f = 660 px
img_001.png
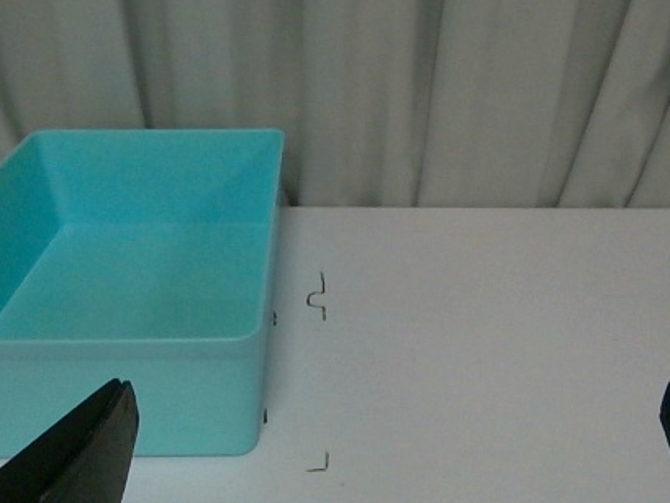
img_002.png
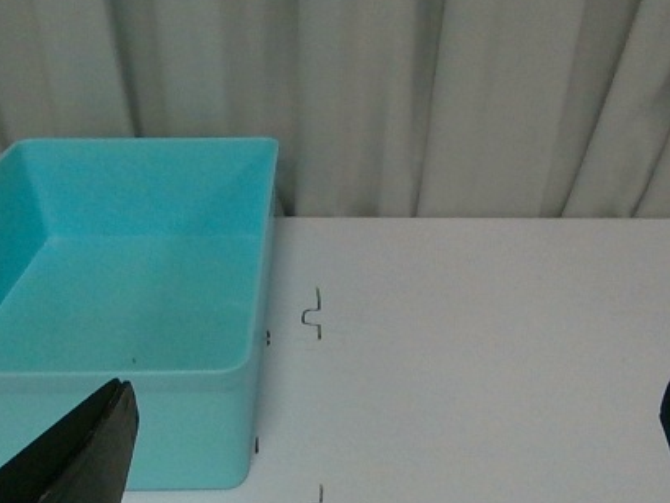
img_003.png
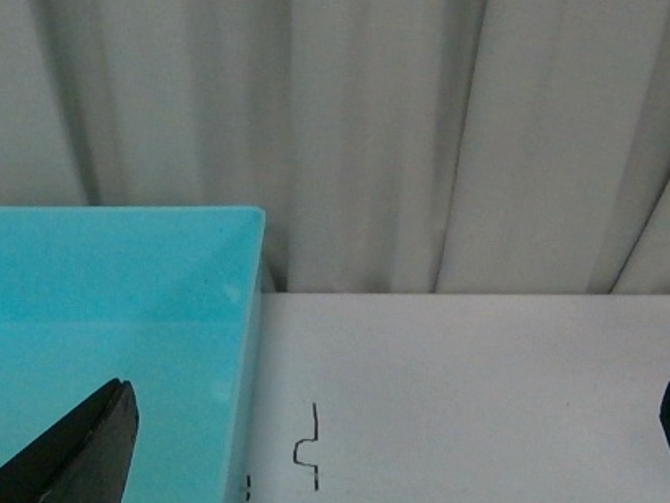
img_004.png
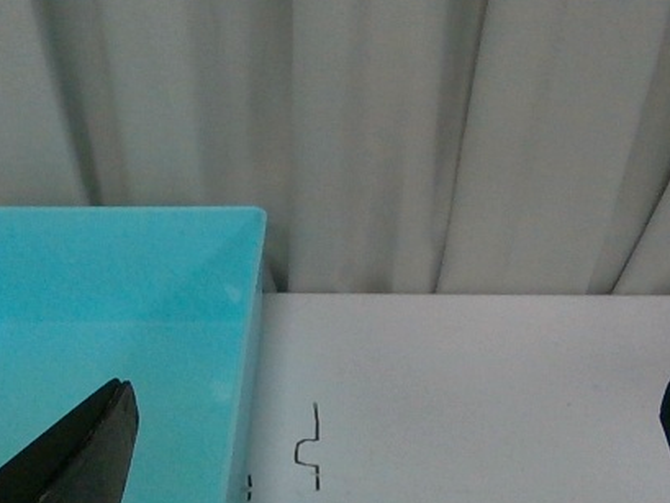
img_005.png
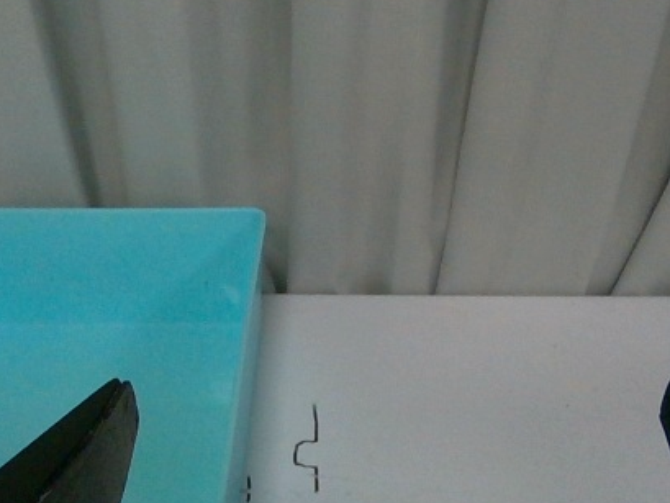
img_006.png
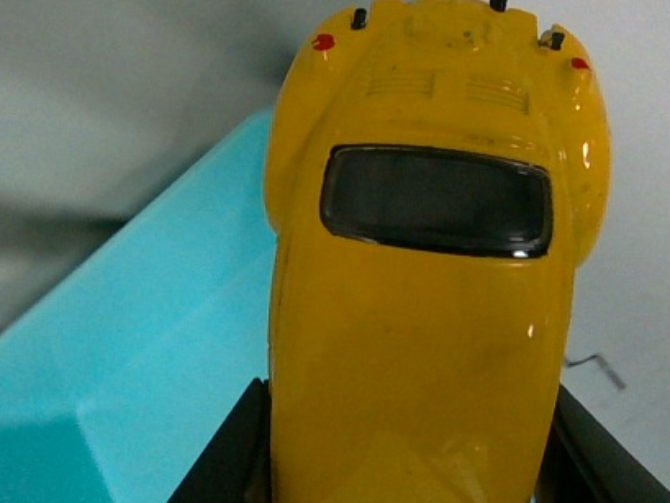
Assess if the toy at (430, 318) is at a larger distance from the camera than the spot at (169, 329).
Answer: No.
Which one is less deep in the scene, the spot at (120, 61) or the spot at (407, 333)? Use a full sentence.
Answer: For the spot at (120, 61) versus the spot at (407, 333), closer to the camera is the spot at (407, 333).
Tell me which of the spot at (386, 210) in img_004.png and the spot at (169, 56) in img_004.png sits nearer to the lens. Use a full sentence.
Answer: Between the spot at (386, 210) in img_004.png and the spot at (169, 56) in img_004.png, the lens is nearest to the spot at (169, 56) in img_004.png.
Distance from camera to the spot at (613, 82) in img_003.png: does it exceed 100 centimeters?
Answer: No.
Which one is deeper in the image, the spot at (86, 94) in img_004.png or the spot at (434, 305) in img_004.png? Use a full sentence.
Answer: From the camera's viewpoint, the farther of the spot at (434, 305) in img_004.png and the spot at (86, 94) in img_004.png is the spot at (434, 305) in img_004.png.
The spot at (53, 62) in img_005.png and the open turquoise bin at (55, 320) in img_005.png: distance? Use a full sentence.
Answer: The direct distance between the spot at (53, 62) in img_005.png and the open turquoise bin at (55, 320) in img_005.png works out to 20 centimeters.
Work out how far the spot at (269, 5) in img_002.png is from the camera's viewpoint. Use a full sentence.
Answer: The spot at (269, 5) in img_002.png sits 55 centimeters from the camera.
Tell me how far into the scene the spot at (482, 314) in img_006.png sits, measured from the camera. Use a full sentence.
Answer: The distance from the camera to the spot at (482, 314) in img_006.png comes out to 7 centimeters.
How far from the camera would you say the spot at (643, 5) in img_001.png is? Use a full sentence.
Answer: The camera sees the spot at (643, 5) in img_001.png at a depth of 55 centimeters.
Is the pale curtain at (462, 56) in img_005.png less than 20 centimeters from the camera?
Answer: No.
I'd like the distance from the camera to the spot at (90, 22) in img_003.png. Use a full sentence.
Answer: The distance between the lens and the spot at (90, 22) in img_003.png is 43 centimeters.
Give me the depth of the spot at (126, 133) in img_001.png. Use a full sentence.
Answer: The spot at (126, 133) in img_001.png has a depth from the camera of 58 centimeters.
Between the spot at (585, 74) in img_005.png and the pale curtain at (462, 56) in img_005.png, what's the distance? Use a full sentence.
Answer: The direct distance between the spot at (585, 74) in img_005.png and the pale curtain at (462, 56) in img_005.png works out to 8 centimeters.
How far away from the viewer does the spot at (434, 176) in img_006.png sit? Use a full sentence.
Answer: In camera coordinates, the spot at (434, 176) in img_006.png has a depth of 7 centimeters.
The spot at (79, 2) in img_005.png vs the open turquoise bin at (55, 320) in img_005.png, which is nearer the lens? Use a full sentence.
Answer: Between the open turquoise bin at (55, 320) in img_005.png and the spot at (79, 2) in img_005.png, the nearer to the camera turns out to be the spot at (79, 2) in img_005.png.
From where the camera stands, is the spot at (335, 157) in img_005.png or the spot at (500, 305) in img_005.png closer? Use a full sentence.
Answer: Of the spot at (335, 157) in img_005.png and the spot at (500, 305) in img_005.png, the lower depth value goes to the spot at (335, 157) in img_005.png.
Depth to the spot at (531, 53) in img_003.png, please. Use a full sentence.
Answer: Seen from the camera, the spot at (531, 53) in img_003.png lies at a depth of 43 centimeters.
